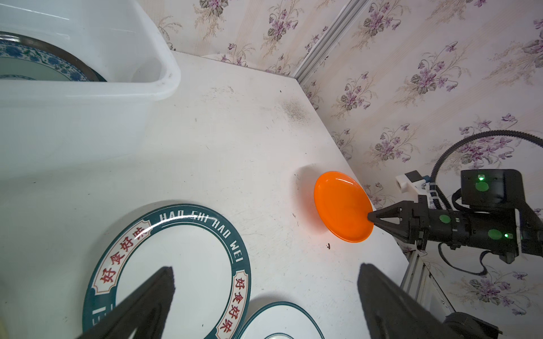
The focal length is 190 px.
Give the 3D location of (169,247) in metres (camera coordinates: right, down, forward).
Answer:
(-0.127, 0.098, 0.246)

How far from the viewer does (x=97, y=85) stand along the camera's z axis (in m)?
0.149

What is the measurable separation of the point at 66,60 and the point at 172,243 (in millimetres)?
276

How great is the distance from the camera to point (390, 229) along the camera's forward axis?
38.2 centimetres

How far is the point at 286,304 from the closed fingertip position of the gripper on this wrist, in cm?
23.7

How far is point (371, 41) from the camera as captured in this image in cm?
62.6

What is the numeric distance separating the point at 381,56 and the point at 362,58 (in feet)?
0.194

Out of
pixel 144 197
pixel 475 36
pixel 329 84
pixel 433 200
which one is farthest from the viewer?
pixel 329 84

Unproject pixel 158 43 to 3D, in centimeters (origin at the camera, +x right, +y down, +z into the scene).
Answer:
(-12.0, -12.8, 20.8)

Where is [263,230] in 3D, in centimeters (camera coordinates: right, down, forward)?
(-0.9, 10.7, 34.3)

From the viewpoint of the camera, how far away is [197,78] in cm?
43.7

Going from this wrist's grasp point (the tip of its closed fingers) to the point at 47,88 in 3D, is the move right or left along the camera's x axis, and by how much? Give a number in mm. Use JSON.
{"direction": "left", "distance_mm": 150}

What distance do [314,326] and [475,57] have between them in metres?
0.695

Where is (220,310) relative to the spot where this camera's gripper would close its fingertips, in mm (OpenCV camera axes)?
(-61, 123, 149)

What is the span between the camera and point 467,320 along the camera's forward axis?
1.098ft

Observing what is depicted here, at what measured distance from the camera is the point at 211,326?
23.1 cm

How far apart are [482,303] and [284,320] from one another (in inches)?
26.40

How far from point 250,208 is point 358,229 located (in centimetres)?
23.8

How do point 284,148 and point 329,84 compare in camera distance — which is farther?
point 329,84

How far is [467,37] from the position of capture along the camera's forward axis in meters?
0.484

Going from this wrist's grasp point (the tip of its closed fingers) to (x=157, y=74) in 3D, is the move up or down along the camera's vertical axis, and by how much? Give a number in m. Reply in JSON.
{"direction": "up", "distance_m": 0.144}

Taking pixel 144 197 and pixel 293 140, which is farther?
pixel 293 140

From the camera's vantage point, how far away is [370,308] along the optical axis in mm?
85

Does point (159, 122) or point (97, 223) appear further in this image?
point (159, 122)

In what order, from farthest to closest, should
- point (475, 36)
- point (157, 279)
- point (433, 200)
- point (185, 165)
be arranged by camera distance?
point (475, 36) → point (433, 200) → point (185, 165) → point (157, 279)

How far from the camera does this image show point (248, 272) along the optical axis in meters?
0.276

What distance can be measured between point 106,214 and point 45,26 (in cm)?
30.0
